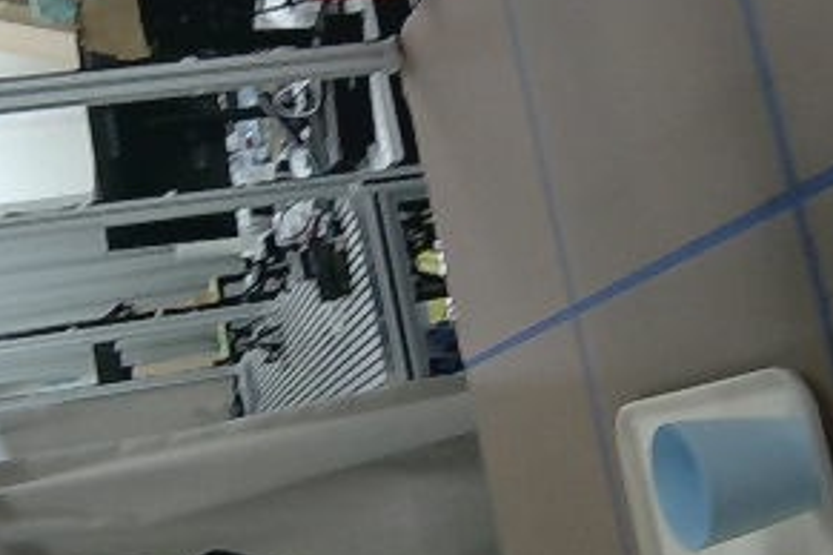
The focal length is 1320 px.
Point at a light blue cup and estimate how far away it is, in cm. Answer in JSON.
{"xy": [731, 476], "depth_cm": 74.5}
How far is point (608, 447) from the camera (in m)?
1.11
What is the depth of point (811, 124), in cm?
73.4
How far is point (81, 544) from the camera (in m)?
1.98
